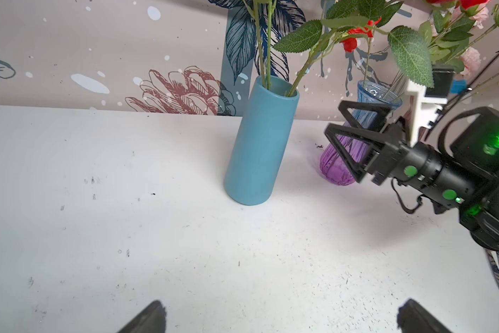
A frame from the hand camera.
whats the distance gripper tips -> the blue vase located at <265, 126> 30.4 centimeters
